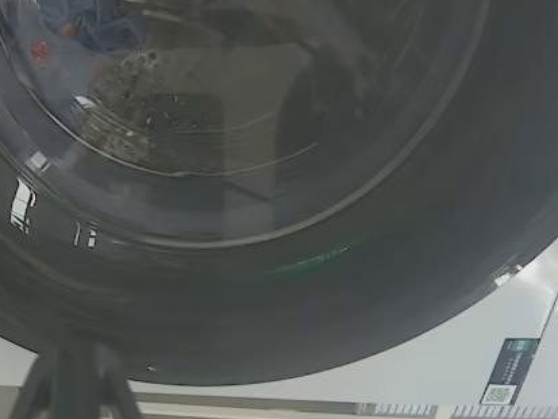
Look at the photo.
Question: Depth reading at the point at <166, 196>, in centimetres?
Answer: approx. 44.8cm

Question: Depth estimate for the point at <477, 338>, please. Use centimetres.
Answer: approx. 49.6cm

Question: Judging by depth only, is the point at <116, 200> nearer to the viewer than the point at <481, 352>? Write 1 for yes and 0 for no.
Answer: 1

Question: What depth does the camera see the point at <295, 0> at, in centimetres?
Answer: approx. 41.7cm

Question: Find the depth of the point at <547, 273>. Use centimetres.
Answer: approx. 47.4cm

